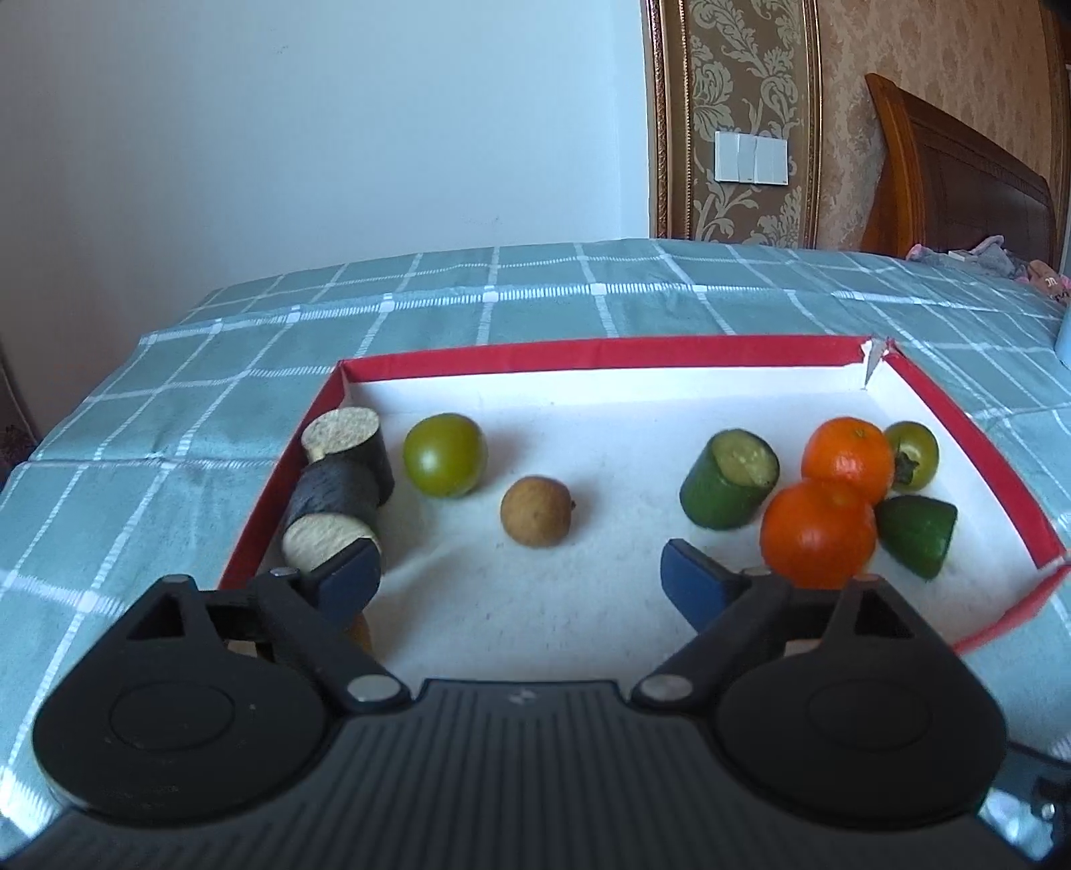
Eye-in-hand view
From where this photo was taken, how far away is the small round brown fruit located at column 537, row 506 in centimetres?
16.8 cm
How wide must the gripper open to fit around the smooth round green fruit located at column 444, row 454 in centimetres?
3.3 cm
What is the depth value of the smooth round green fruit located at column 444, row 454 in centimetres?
18.6 cm
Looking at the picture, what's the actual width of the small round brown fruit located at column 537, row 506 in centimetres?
2.4 cm
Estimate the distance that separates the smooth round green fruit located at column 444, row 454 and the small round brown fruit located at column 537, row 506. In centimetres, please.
4.2 cm
